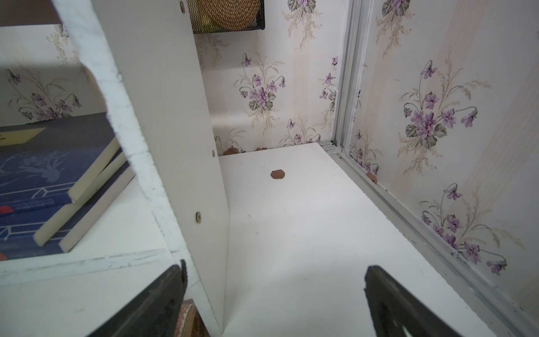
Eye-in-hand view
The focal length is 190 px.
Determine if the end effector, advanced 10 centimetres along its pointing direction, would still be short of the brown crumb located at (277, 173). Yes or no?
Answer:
Yes
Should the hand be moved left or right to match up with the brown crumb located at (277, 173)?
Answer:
Right
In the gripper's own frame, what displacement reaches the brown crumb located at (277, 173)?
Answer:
Right 1.2 centimetres, down 10.2 centimetres, forward 29.1 centimetres
